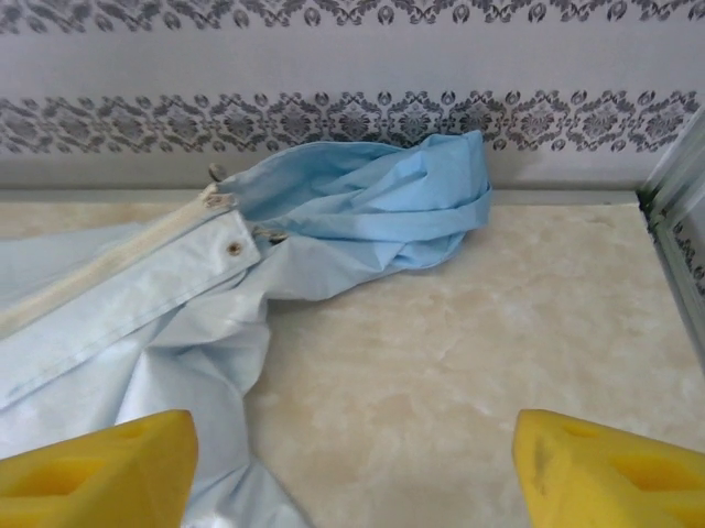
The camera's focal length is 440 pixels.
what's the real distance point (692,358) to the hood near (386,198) About 11.4 inches, straight-line.
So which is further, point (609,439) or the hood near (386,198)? Looks like the hood near (386,198).
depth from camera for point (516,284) 15.9 inches, roughly.
